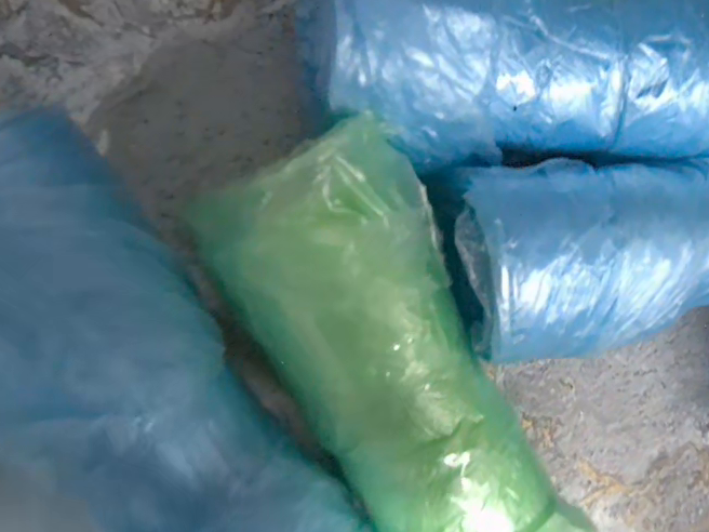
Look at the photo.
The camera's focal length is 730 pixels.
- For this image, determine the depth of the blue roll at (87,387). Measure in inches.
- 4.8 in
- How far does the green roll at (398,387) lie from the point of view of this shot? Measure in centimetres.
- 13.7 cm
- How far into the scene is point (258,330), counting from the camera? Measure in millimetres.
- 137 mm
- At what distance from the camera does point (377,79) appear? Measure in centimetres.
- 12.8 cm
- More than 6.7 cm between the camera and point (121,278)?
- Yes
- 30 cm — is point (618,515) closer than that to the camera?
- Yes
